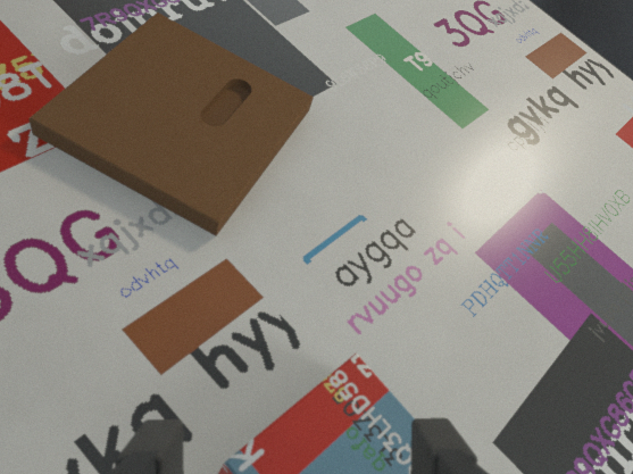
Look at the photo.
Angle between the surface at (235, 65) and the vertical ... 90°
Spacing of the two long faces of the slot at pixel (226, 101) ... 1 cm
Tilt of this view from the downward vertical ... 36°
